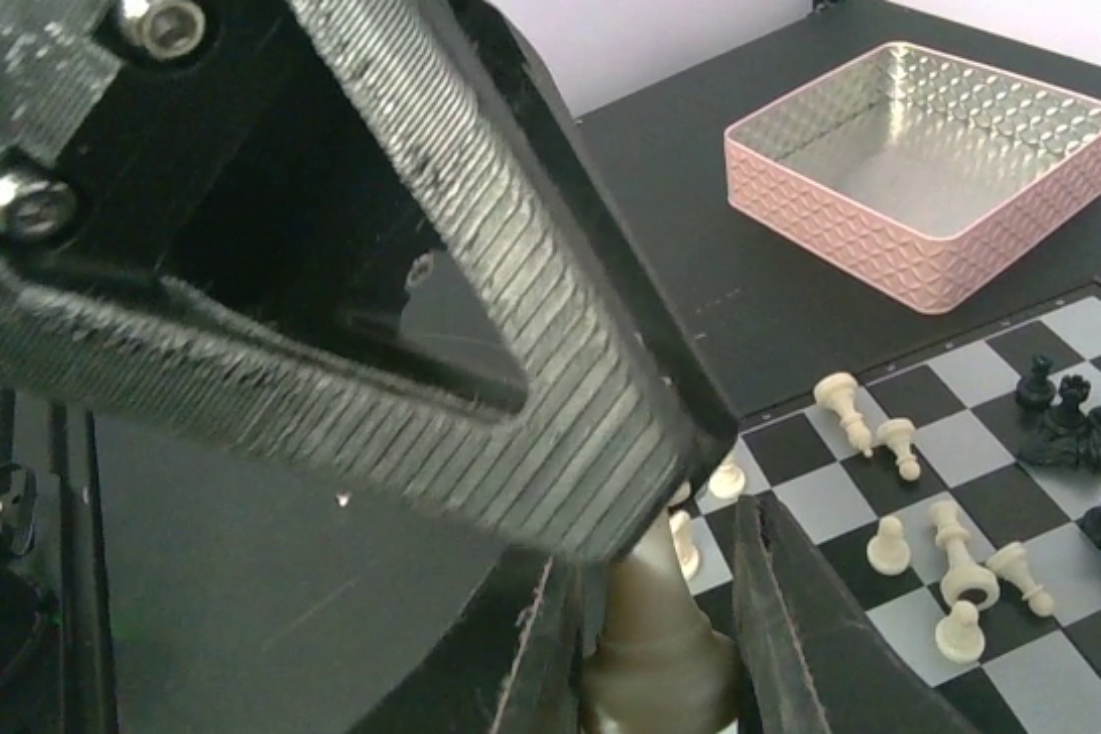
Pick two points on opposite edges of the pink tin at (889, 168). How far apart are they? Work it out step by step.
Actual span: about 19.9 cm
Edges: (739, 123), (1063, 222)
Apparent span = sqrt((1063 - 739)^2 + (222 - 123)^2) = 339 px
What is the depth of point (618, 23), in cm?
72.0
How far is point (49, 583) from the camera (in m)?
0.359
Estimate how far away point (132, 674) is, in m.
0.330
